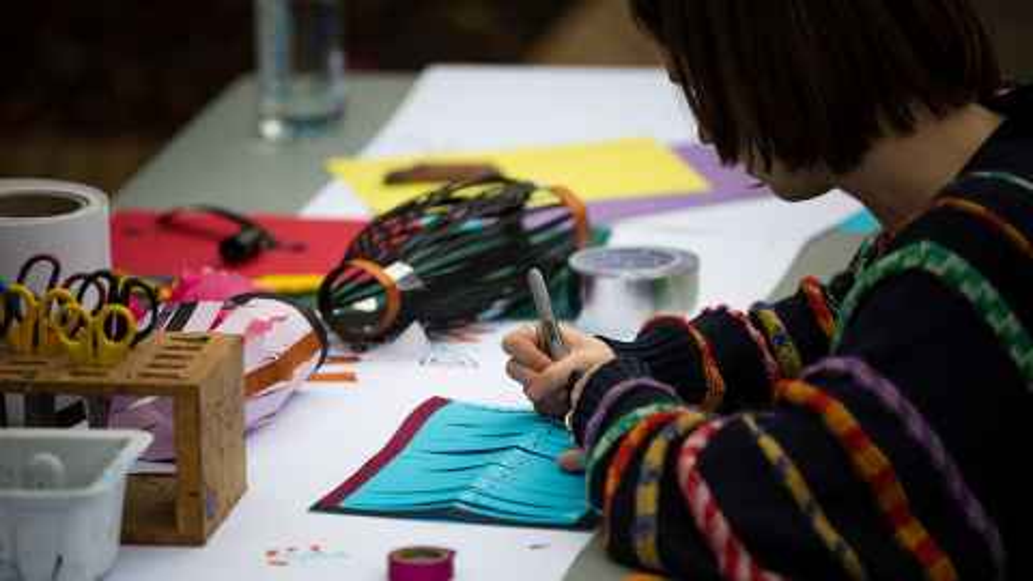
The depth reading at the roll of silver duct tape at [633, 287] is 2.6 m.
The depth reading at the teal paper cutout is 2.2 m.
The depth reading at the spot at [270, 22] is 3.3 m.
